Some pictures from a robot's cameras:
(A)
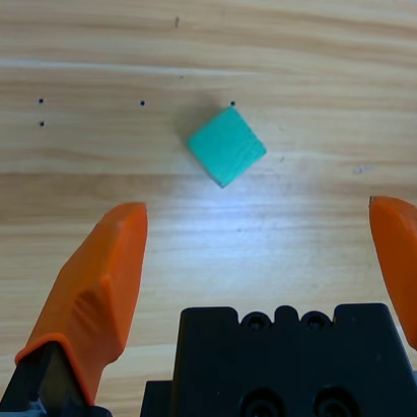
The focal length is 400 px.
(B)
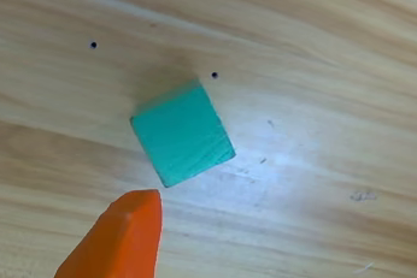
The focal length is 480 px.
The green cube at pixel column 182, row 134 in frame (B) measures 41 millimetres across.
